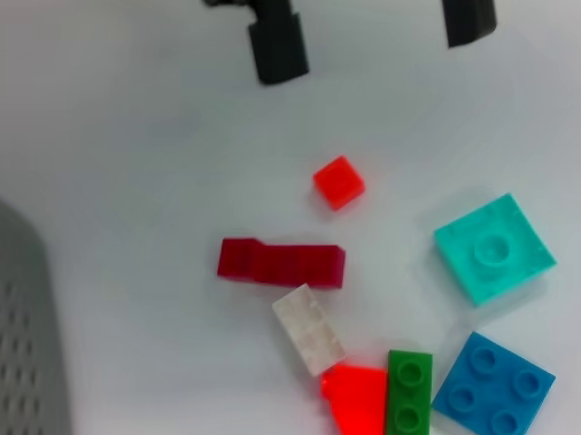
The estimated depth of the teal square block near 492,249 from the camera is 26.1 centimeters.
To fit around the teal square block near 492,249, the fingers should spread 3.2 centimeters.
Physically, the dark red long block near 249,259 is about 4.9 centimeters in length.
